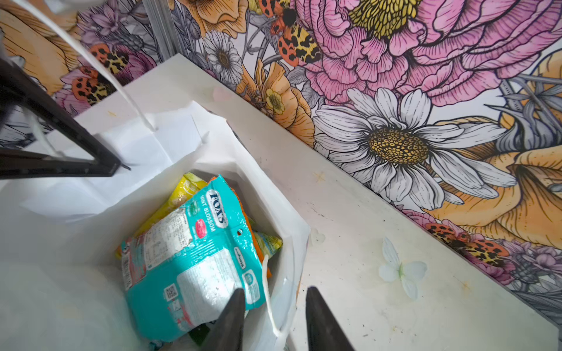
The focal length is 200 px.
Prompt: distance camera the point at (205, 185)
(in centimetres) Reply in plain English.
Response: The estimated depth of the point at (205, 185) from the camera is 23.7 cm.

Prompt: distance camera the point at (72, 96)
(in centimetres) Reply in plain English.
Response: The estimated depth of the point at (72, 96) from the camera is 44.6 cm.

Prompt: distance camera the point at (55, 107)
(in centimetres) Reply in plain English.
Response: The estimated depth of the point at (55, 107) from the camera is 13.2 cm.

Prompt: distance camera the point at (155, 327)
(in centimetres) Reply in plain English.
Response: The estimated depth of the point at (155, 327) from the camera is 20.4 cm.

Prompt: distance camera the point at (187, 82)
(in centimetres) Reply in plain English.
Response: The estimated depth of the point at (187, 82) from the camera is 51.8 cm.

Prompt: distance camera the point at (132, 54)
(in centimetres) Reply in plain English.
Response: The estimated depth of the point at (132, 54) from the camera is 50.0 cm.

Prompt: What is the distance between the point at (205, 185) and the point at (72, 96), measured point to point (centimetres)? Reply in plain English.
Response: The point at (72, 96) lies at a distance from the point at (205, 185) of about 47.0 cm.

